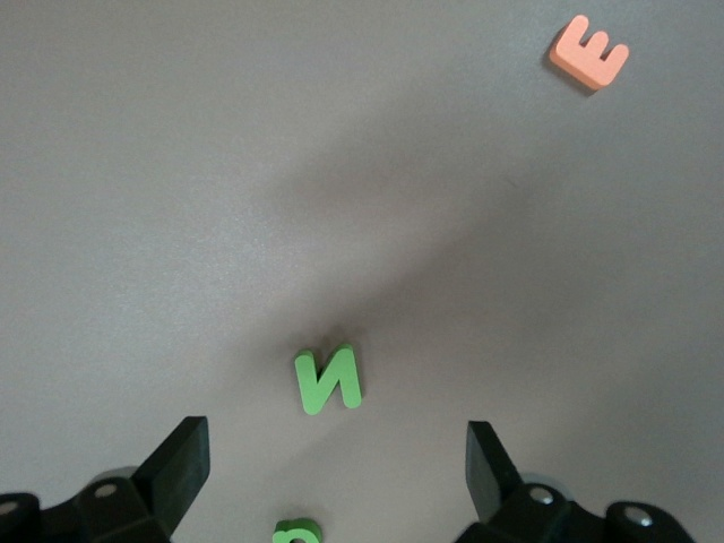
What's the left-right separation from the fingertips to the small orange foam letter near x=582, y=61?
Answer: Close to 11.1 cm right.
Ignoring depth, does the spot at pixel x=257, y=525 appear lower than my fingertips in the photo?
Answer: Yes.
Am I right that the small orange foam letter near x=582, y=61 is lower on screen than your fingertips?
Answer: No.
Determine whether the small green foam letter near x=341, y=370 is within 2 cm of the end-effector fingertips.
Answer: No.
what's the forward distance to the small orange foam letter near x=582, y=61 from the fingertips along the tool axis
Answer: 5.2 cm or so.
